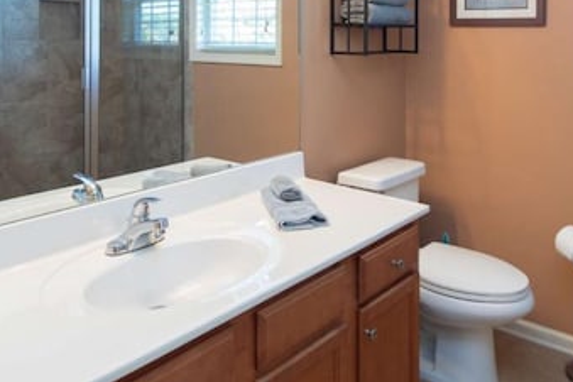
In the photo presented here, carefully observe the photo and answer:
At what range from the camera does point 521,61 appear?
2360 millimetres

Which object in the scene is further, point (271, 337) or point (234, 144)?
point (234, 144)

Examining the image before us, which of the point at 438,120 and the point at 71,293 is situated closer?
the point at 71,293

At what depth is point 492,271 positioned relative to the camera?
2.15 metres

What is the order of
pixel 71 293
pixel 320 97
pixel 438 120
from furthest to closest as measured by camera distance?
1. pixel 438 120
2. pixel 320 97
3. pixel 71 293

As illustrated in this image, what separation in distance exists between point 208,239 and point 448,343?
3.95ft

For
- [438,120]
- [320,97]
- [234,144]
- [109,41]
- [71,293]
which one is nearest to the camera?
[71,293]

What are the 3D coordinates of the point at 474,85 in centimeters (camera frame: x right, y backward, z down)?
(88, -253, -50)

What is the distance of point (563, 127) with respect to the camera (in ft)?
7.53

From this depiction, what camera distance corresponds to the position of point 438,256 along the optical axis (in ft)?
7.59

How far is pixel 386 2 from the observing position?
225 centimetres

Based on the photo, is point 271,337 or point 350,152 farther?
point 350,152

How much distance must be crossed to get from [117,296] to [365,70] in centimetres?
156

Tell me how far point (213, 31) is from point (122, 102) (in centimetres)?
42

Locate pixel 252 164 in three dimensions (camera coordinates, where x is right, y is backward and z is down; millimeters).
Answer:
(-114, -1961, -96)

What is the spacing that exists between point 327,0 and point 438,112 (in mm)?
861

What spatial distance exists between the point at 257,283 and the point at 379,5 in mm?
1443

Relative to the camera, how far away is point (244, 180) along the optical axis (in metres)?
1.93

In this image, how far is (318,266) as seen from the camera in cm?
135

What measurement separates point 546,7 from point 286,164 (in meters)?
1.30

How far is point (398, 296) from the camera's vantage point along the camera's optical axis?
1.71 meters

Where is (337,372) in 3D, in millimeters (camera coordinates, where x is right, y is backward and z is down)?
(133, -1484, 455)

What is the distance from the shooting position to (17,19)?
130 cm
